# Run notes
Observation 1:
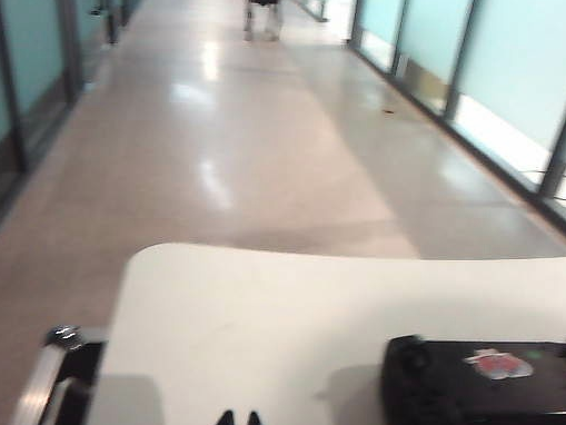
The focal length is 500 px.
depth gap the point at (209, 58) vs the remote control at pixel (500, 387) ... 3.95 m.
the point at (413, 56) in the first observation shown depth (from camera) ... 3.76 m.
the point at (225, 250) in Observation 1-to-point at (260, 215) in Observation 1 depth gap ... 1.50 m.
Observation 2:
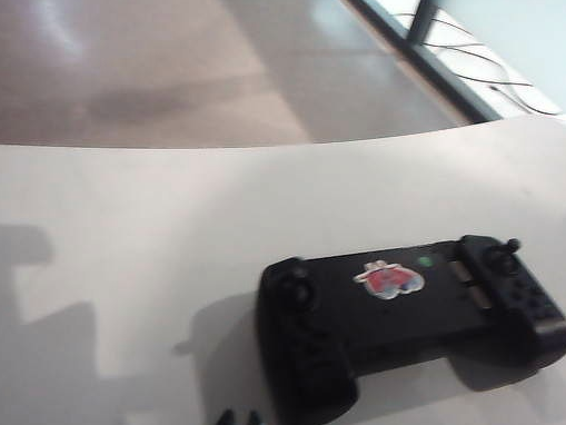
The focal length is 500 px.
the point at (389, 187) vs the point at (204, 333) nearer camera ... The point at (204, 333).
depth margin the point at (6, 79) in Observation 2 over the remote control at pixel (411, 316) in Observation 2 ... 1.33 m.
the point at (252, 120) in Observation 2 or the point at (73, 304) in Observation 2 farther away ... The point at (252, 120) in Observation 2.
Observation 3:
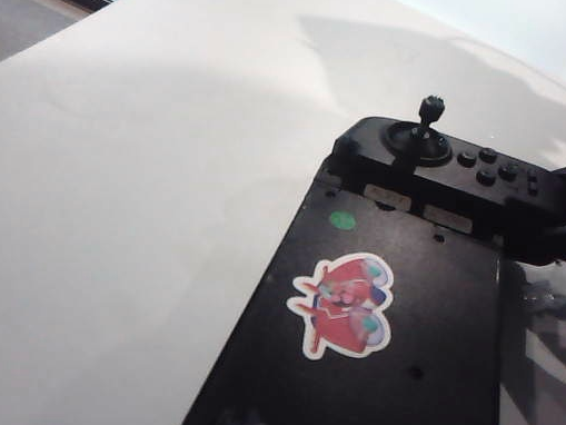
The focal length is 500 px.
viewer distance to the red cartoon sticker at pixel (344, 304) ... 0.17 m.
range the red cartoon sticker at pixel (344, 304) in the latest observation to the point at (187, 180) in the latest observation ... 0.10 m.
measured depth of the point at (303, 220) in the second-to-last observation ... 0.45 m.
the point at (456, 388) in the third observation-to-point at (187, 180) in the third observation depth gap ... 0.08 m.
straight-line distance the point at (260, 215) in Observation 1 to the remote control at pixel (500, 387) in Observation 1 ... 1.71 m.
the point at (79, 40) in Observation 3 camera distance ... 0.28 m.
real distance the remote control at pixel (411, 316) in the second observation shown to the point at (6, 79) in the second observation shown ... 1.73 m.
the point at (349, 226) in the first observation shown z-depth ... 2.07 m.
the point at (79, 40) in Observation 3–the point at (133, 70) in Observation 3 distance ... 0.04 m.
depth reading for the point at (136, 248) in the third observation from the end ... 1.80 m.
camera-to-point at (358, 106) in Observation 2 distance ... 1.99 m.
